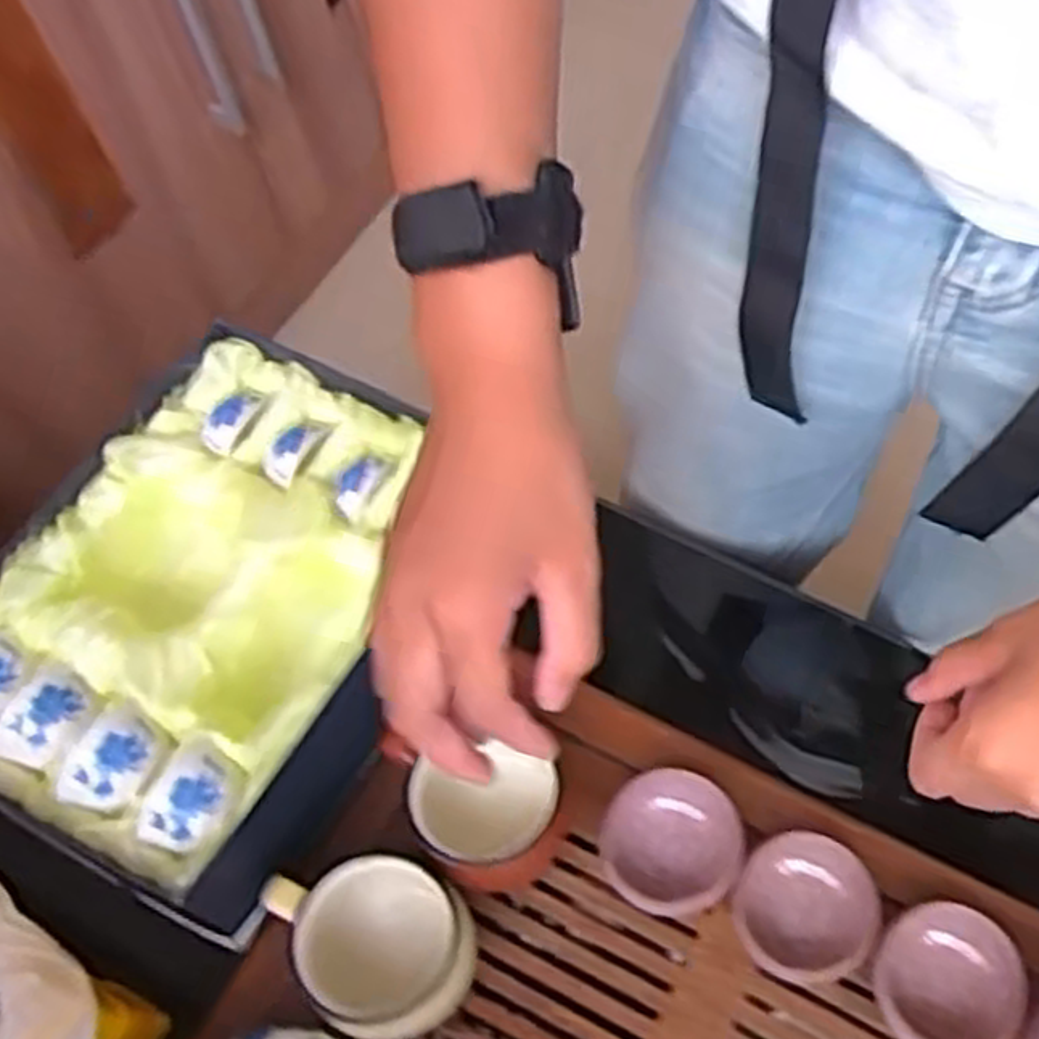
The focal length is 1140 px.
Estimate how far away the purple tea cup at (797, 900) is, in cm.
53.3
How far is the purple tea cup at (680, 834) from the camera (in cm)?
54.3
